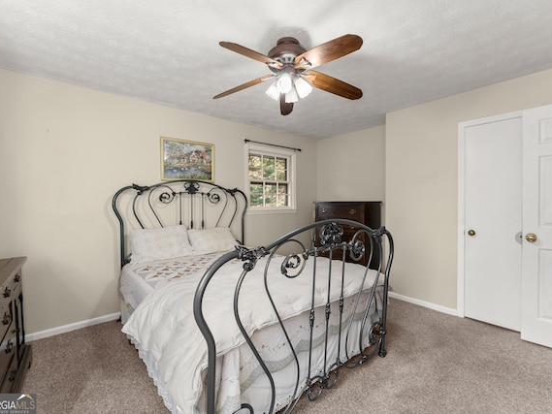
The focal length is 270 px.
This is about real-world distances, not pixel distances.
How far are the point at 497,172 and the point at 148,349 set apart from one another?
11.0 feet

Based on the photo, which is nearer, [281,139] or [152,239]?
[152,239]

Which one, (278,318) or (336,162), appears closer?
(278,318)

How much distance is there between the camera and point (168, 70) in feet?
7.94

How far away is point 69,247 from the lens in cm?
275

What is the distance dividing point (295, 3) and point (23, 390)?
3.01 m

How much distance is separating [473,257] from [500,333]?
2.41 ft

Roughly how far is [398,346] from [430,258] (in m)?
1.32

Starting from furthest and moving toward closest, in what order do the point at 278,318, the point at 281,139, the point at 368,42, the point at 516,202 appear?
the point at 281,139 → the point at 516,202 → the point at 368,42 → the point at 278,318

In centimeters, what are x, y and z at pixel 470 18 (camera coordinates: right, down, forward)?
(123, -120, 168)

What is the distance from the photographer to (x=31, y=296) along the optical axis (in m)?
2.58

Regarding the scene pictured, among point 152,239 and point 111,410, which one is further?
point 152,239

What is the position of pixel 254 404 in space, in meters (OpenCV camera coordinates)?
(-0.11, 1.04, 1.43)

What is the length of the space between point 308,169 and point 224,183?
1724 mm

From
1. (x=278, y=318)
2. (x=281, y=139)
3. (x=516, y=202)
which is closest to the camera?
(x=278, y=318)

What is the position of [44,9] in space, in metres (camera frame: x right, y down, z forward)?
(-1.38, -1.18, 1.67)

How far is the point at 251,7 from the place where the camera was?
1.62 meters

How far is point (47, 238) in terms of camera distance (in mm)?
2632

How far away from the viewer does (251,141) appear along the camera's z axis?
4093 mm

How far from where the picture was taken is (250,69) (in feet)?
7.83

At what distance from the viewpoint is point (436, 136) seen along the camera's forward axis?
309cm

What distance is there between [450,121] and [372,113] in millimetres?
951

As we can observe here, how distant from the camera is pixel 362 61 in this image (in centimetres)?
223
